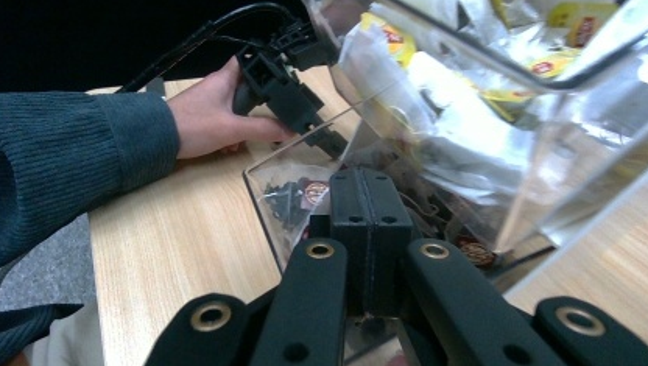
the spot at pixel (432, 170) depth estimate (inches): 5.3
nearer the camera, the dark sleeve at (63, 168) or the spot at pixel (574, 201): spot at pixel (574, 201)
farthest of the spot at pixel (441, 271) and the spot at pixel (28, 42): spot at pixel (28, 42)
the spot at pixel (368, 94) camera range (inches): 5.8
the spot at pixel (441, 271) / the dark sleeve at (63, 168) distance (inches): 9.9
